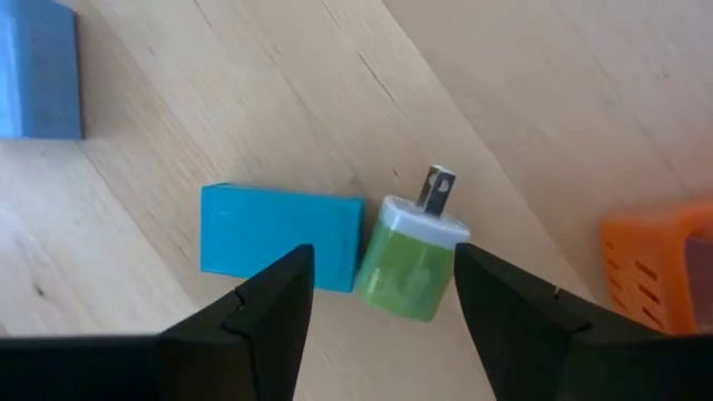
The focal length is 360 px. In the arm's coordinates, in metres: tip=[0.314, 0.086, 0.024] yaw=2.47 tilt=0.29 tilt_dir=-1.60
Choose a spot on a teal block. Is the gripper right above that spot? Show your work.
Teal block: at (259, 222)
Where the gripper would land: (392, 253)
Offset right in the picture ≈ -0.051 m
Offset up in the picture ≈ 0.006 m
Picture right, in the arm's axes = (cos(yaw), sin(yaw)) = (cos(2.47), sin(2.47)) = (-0.783, 0.622)
Picture up, in the arm's axes = (-sin(yaw), cos(yaw)) = (-0.622, -0.783)
Move = offset right · picture right + offset up · picture up = -0.051 · (-0.783, 0.622) + 0.006 · (-0.622, -0.783) = (0.036, -0.036) m
Goal = tip + move = (0.314, 0.086) + (0.036, -0.036) = (0.350, 0.050) m
Distance to move = √(0.036² + (-0.036)²) = 0.051 m
Lined up (within 0.02 m)? 0.051 ≥ 0.02, so no
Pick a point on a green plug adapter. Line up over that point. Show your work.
Green plug adapter: at (404, 274)
Where the gripper would land: (392, 253)
Offset right in the picture ≈ 0.004 m
Offset up in the picture ≈ -0.007 m
Picture right, in the arm's axes = (cos(yaw), sin(yaw)) = (cos(2.47), sin(2.47)) = (-0.783, 0.622)
Picture up, in the arm's axes = (-sin(yaw), cos(yaw)) = (-0.622, -0.783)
Move = offset right · picture right + offset up · picture up = 0.004 · (-0.783, 0.622) + (-0.007) · (-0.622, -0.783) = (0.001, 0.008) m
Goal = tip + move = (0.314, 0.086) + (0.001, 0.008) = (0.315, 0.094) m
Distance to move = √(0.001² + 0.008²) = 0.008 m
Lined up already (within 0.02 m)? 0.008 < 0.02, so yes
